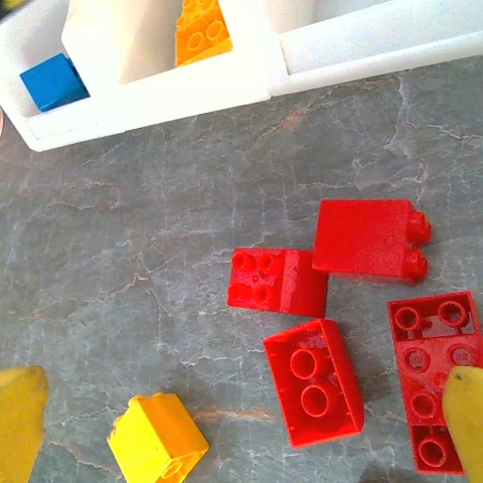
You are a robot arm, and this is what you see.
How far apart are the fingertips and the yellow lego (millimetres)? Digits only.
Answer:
131
